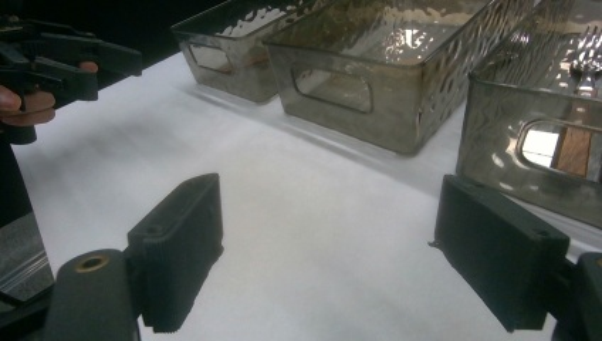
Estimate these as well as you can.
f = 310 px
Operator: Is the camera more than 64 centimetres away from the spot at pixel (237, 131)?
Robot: no
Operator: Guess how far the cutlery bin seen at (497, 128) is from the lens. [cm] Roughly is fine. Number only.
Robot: 17
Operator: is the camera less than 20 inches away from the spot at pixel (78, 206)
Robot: yes
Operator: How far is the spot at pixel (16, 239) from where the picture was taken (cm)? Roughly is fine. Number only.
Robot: 126
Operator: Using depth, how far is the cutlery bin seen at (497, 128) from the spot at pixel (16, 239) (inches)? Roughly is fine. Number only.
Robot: 67
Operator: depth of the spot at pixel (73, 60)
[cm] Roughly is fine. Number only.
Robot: 29
